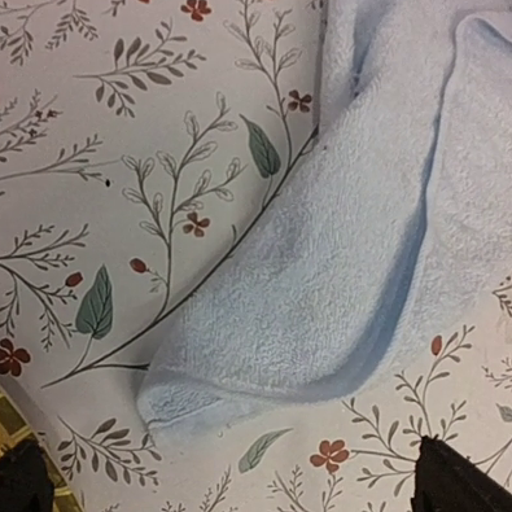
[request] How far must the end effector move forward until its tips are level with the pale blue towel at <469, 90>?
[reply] 0.205 meters
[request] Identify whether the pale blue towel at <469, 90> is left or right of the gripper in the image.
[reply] right
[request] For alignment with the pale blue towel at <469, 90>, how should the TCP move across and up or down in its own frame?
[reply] right by 0.154 meters, up by 0.073 meters
